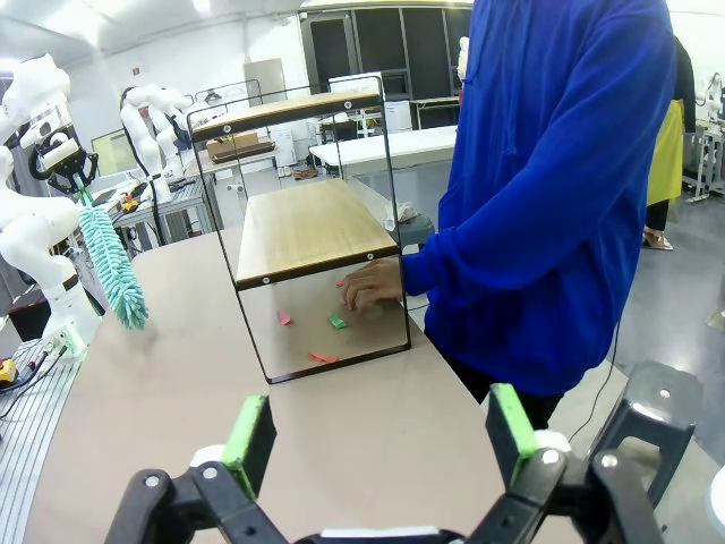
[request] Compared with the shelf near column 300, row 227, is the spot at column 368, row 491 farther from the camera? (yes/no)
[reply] no
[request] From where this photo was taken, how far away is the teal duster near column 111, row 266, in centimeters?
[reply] around 64.7 cm
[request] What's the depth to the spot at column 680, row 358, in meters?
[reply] around 1.499 m
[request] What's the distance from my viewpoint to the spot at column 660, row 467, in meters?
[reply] around 0.799 m
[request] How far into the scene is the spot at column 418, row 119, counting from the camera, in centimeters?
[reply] around 634.1 cm
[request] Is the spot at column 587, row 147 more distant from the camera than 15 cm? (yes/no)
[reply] yes
